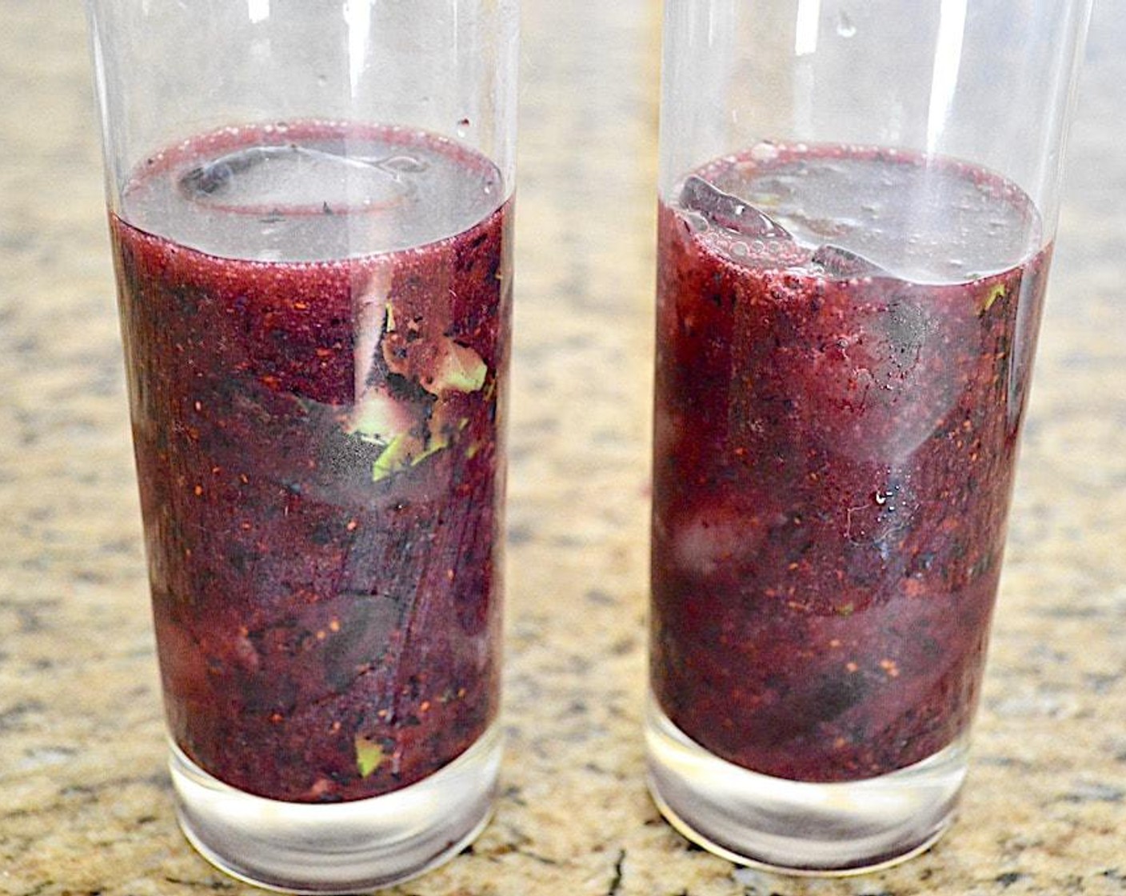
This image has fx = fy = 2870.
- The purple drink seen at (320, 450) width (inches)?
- 2.2 inches.
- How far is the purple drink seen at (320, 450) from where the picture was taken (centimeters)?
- 43.8 centimeters.
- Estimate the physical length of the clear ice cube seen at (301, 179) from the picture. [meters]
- 0.037 meters.
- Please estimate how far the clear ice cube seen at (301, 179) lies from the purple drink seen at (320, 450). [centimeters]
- 4.1 centimeters.
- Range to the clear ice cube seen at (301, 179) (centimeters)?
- 43.4 centimeters.
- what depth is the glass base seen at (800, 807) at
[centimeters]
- 47.6 centimeters.
